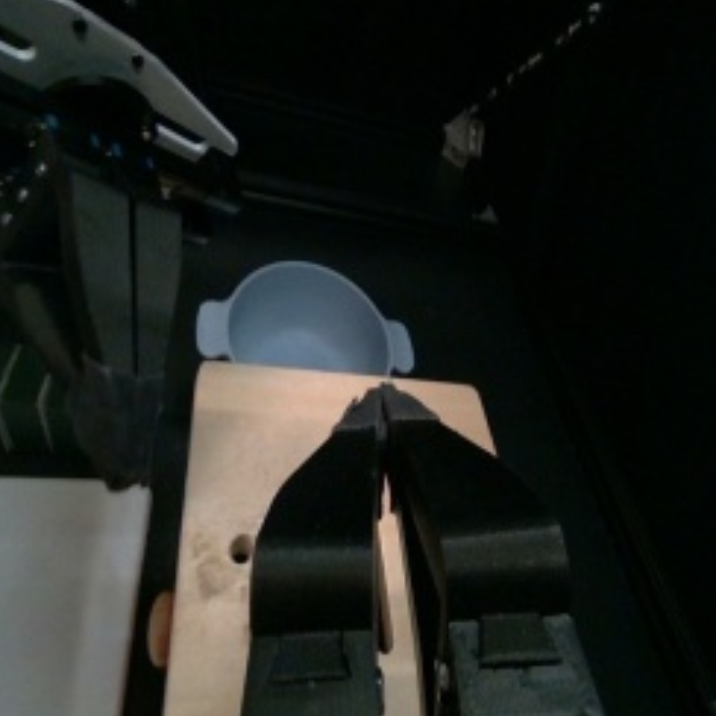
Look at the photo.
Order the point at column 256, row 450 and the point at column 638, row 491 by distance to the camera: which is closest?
the point at column 256, row 450
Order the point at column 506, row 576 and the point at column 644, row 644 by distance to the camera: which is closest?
the point at column 506, row 576
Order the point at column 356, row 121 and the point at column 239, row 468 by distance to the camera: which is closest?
the point at column 239, row 468
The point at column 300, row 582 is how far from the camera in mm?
72mm
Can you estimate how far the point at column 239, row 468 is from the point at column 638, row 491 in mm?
345mm
